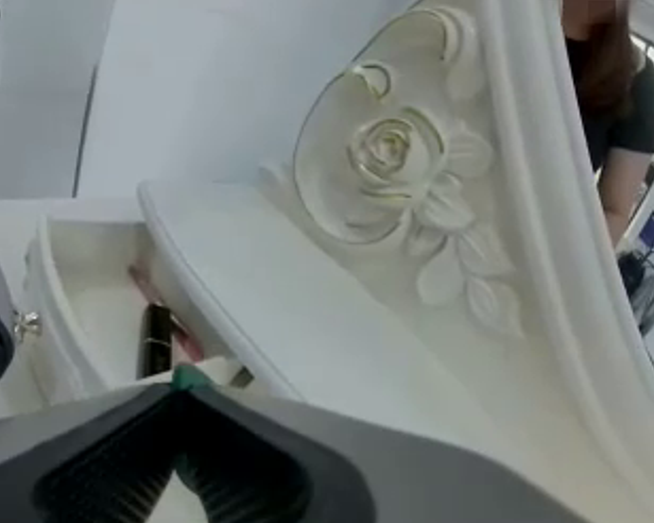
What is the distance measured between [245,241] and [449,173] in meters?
0.15

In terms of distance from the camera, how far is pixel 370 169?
9.02 inches

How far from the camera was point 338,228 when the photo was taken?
26.8 cm

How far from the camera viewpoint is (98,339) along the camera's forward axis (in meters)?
0.19

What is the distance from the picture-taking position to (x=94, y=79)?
1.912ft

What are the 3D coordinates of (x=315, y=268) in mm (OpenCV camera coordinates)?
(-9, 6, 255)

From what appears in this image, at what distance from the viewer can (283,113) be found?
327 millimetres

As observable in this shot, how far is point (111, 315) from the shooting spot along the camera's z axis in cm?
20.6

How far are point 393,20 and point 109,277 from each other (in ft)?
0.99

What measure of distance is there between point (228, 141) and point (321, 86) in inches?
5.61

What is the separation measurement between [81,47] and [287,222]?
73.5cm

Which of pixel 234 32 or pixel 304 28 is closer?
pixel 304 28

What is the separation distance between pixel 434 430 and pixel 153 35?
660 millimetres

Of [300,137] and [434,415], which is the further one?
[300,137]

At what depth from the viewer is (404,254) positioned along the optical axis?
246 millimetres

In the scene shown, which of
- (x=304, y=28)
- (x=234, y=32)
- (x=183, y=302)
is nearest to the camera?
(x=183, y=302)

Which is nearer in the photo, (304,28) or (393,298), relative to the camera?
(393,298)

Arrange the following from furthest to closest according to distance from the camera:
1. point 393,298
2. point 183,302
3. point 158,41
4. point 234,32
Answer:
point 158,41, point 234,32, point 393,298, point 183,302

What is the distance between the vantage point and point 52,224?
0.528 ft

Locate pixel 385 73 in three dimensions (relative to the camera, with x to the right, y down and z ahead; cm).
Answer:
(5.1, -13.5, 22.8)

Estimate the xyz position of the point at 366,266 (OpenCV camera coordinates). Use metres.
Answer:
(0.030, 0.004, 0.262)

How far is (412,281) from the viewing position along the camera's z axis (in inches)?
9.67

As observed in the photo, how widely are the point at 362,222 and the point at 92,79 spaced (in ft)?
2.62
